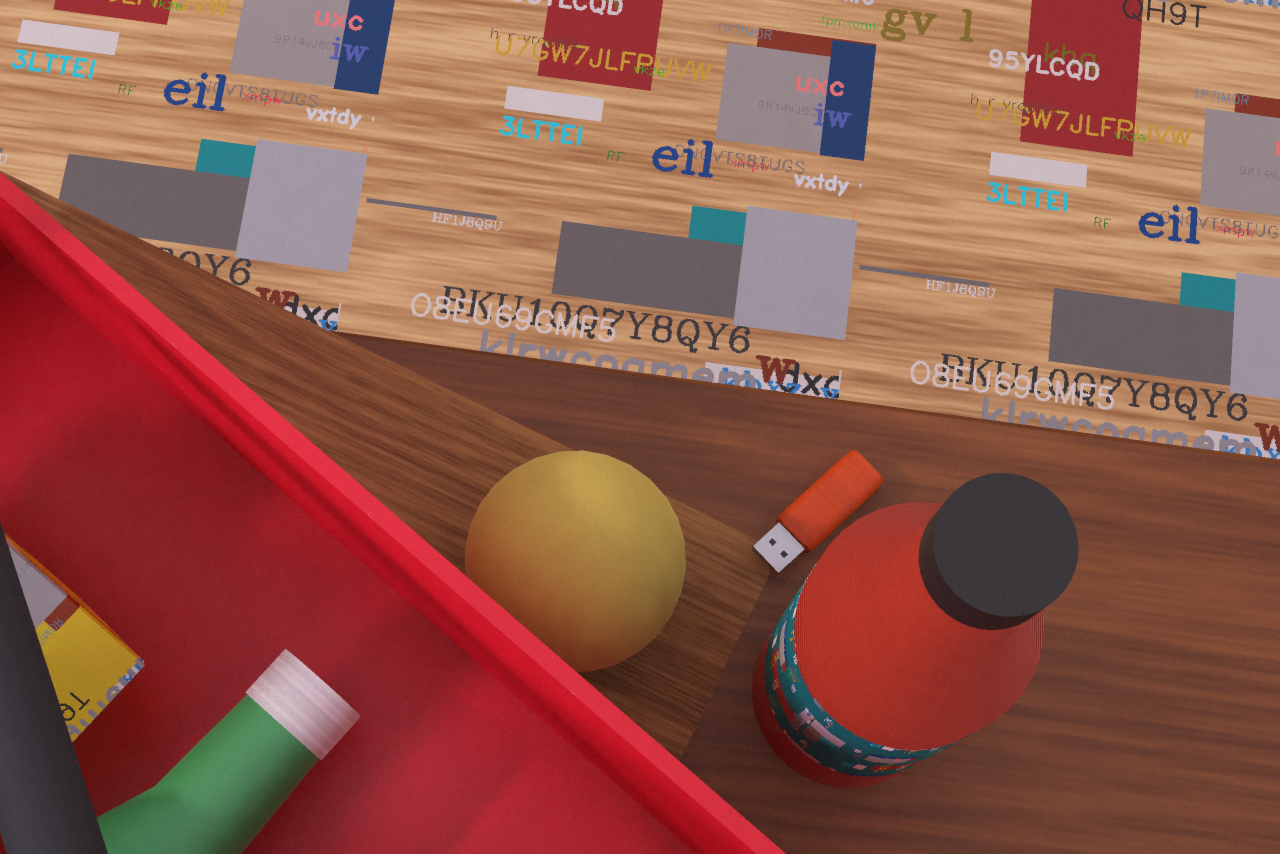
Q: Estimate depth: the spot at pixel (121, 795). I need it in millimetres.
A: 614
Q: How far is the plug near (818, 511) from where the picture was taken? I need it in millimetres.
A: 639
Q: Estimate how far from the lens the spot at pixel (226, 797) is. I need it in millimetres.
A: 571
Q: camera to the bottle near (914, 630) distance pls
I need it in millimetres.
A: 452
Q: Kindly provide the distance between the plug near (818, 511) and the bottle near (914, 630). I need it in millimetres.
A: 189
